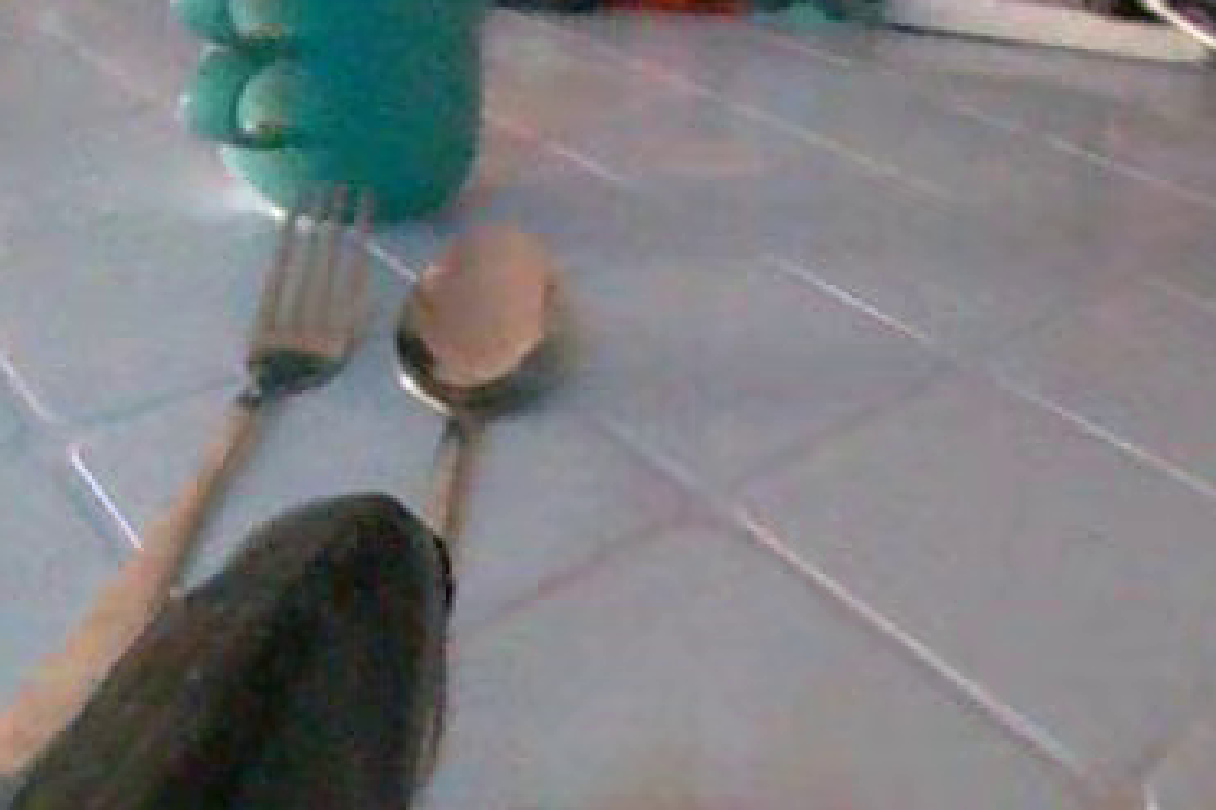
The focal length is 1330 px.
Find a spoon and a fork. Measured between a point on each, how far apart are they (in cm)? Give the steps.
Spoon: at (473, 326), depth ~ 30.4 cm
Fork: at (306, 319), depth ~ 31.3 cm
Offset in the image plane ~ 4.1 cm
Depth offset = 31.3 - 30.4 = 0.9 cm
Total distance = sqrt(offset in the image plane**2 + depth offset**2) = sqrt(4.1**2 + 0.9**2) = 4.2 cm
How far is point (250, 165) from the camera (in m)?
0.367
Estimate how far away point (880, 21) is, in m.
0.722
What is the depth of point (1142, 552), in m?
0.269
